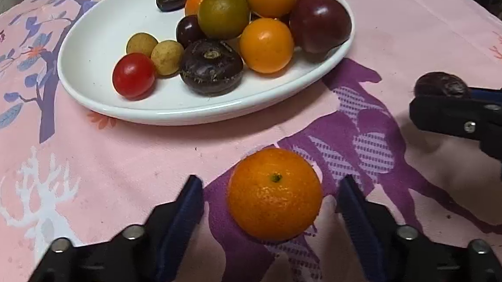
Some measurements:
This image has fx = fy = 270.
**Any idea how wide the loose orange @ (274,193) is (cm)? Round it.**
roughly 4 centimeters

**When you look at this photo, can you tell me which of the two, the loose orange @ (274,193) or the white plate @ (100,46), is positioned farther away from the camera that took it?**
the white plate

